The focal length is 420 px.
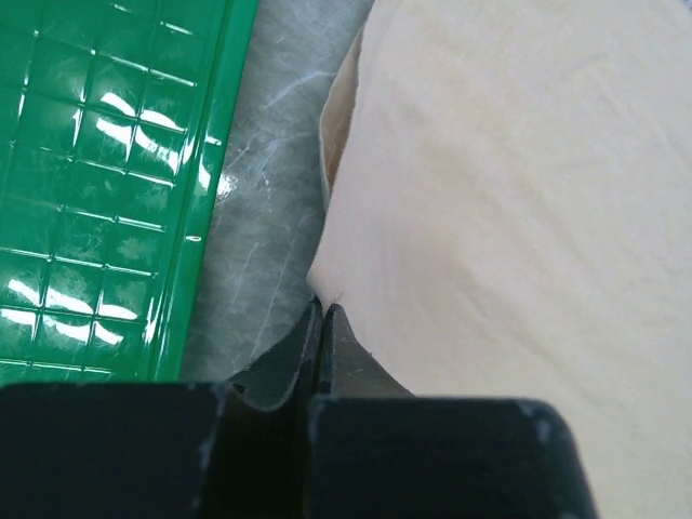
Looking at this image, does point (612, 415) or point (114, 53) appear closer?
point (114, 53)

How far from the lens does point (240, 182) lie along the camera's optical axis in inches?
9.99

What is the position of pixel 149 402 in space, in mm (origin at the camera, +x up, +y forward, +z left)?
(-11, 33, 15)

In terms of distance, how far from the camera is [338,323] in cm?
12.1

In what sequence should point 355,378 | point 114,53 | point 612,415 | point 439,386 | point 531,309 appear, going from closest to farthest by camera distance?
point 355,378 < point 114,53 < point 439,386 < point 531,309 < point 612,415

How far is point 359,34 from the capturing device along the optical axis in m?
0.270

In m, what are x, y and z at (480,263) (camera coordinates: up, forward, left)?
(-0.001, 0.317, -0.102)

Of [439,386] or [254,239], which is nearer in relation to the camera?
[254,239]

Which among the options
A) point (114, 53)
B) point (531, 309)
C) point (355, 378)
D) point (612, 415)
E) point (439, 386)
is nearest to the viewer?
point (355, 378)

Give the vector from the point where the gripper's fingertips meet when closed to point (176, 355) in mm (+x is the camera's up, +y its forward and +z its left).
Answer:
(-25, 45, 71)

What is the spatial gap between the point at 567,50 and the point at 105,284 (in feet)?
1.225

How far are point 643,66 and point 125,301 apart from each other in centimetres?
45.0

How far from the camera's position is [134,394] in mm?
34

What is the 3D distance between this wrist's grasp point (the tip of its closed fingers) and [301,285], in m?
0.124

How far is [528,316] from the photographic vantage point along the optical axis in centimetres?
33.8

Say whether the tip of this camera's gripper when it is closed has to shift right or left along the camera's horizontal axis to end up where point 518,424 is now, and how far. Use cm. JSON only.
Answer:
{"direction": "right", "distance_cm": 1.9}

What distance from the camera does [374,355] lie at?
0.957 feet

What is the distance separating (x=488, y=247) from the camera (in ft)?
1.045

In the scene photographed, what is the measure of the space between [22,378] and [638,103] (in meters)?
0.495

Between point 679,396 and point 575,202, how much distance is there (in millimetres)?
239

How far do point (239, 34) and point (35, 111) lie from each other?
0.381 ft

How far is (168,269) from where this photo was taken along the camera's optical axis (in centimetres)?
23.6

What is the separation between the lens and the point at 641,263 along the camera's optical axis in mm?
380

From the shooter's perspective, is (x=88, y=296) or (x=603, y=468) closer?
(x=88, y=296)

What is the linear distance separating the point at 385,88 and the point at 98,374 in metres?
0.243

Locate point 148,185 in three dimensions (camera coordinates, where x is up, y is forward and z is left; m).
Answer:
(0.042, 0.233, 0.108)

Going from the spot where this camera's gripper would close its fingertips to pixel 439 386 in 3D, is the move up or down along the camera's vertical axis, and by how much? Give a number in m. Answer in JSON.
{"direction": "down", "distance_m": 0.074}
